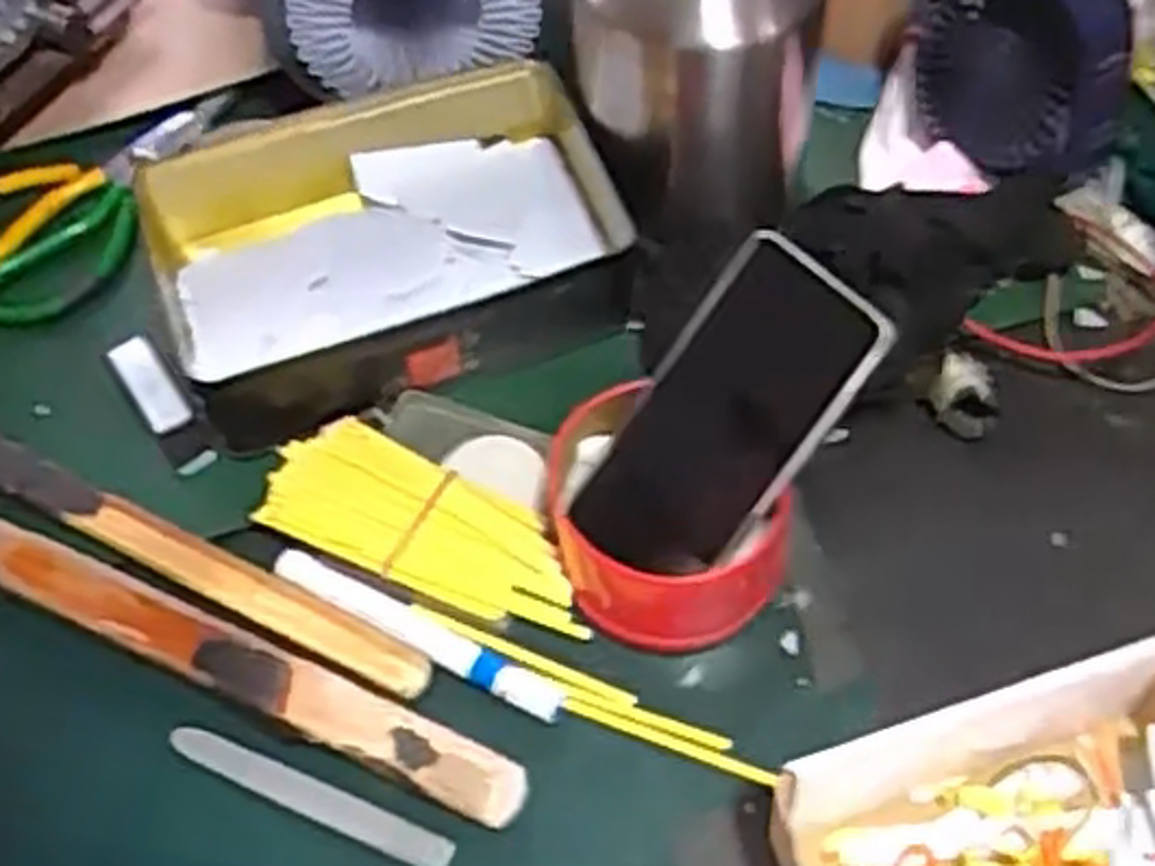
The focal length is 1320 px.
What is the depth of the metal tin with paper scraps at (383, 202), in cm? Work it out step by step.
Opposite edges: (155, 277), (592, 143)
True size ~ 23.2 cm
Size in pixels = sqrt((592 - 155)**2 + (277 - 143)**2) = 457 px
Distance = focal length * true size / size in pixels = 1320 * 23.2 / 457 = 67.0 cm
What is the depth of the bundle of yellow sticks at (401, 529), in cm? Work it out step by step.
Opposite edges: (264, 493), (594, 634)
True size ~ 16.2 cm
Size in pixels = sqrt((594 - 264)**2 + (634 - 493)**2) = 359 px
Distance = focal length * true size / size in pixels = 1320 * 16.2 / 359 = 59.6 cm
